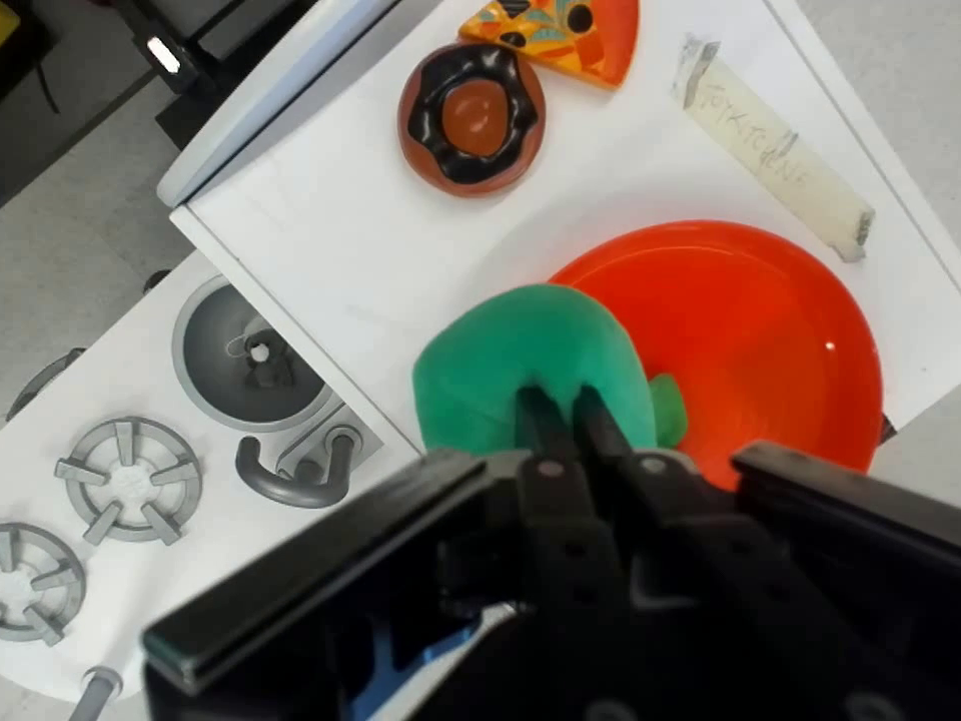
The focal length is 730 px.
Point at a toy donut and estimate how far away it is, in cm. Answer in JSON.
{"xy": [470, 121], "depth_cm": 28.7}
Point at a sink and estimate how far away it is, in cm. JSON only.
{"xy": [246, 349], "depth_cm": 75.2}
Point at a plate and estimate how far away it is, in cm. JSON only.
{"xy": [784, 340], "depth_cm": 33.7}
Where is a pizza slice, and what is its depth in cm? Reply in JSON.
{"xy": [573, 35], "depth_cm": 28.7}
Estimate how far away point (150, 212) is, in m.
1.10
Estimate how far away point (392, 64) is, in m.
0.30
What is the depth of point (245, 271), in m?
0.32
